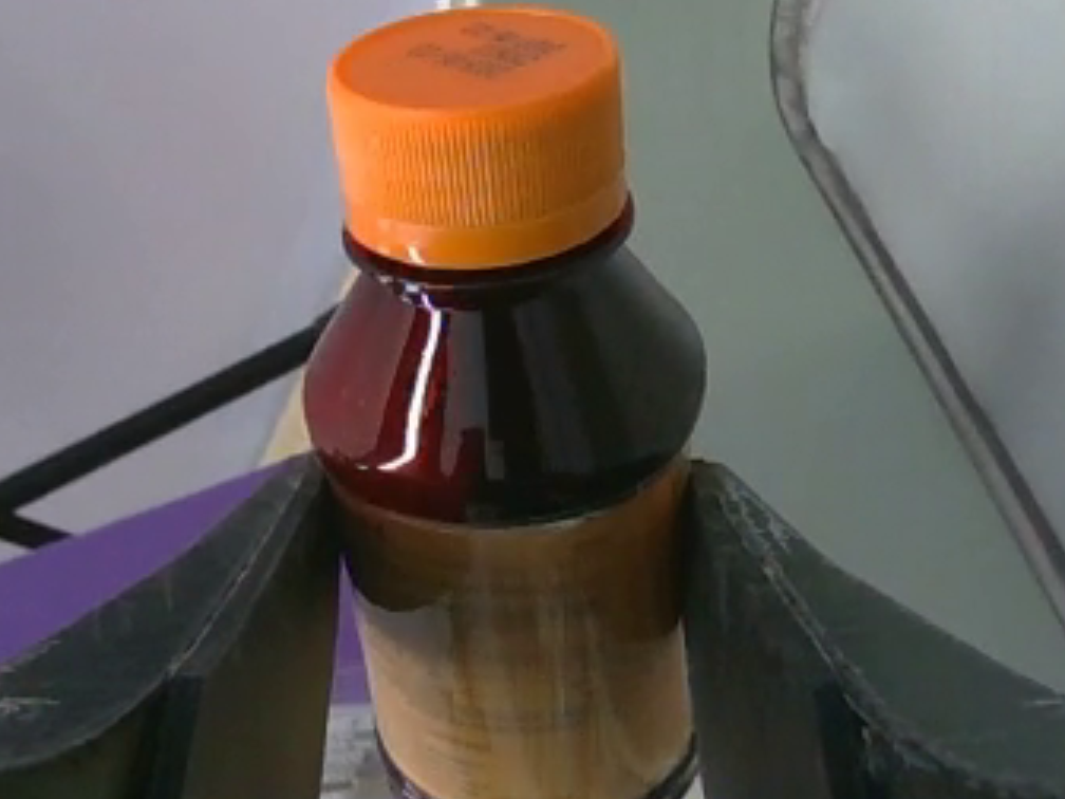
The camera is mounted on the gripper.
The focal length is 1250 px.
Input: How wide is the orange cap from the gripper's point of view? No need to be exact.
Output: 3 cm
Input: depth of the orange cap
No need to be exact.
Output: 11 cm
